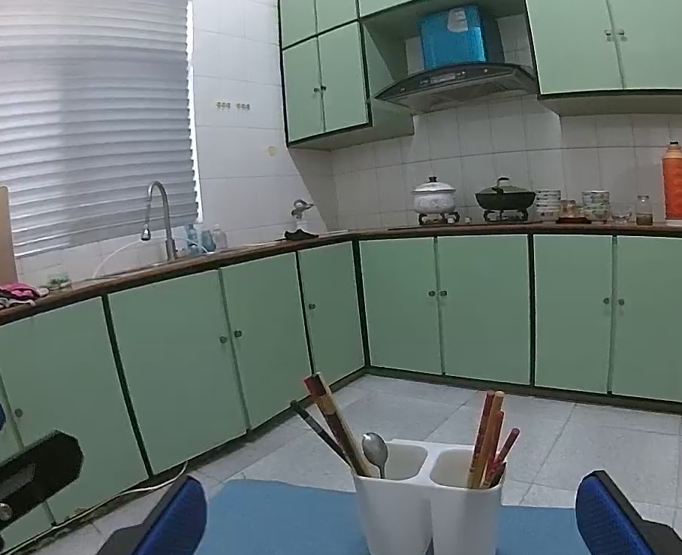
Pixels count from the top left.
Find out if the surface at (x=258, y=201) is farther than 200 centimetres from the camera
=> yes
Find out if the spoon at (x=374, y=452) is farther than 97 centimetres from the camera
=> no
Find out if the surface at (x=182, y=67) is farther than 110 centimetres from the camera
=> yes
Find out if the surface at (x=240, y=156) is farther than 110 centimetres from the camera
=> yes
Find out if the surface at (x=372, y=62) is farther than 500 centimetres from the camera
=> no
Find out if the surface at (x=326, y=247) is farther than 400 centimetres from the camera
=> no
